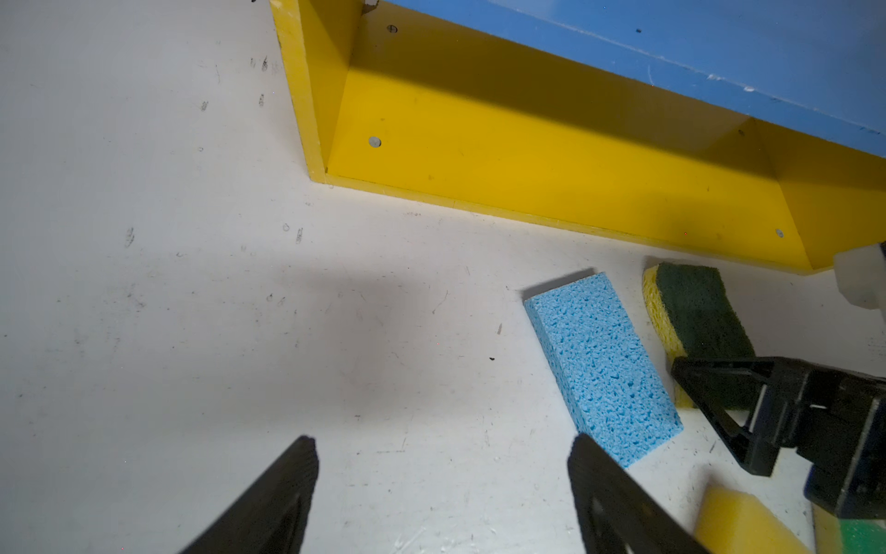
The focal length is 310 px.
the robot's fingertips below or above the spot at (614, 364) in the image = Below.
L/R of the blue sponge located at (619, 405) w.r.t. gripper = Right.
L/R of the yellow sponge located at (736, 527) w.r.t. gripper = Right.
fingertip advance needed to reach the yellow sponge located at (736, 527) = 46 millimetres.
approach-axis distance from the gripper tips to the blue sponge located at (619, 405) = 94 millimetres.
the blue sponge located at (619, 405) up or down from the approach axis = Down.
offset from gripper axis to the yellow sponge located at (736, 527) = Right by 190 millimetres and down by 141 millimetres.
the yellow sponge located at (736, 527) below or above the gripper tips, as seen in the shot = Below.
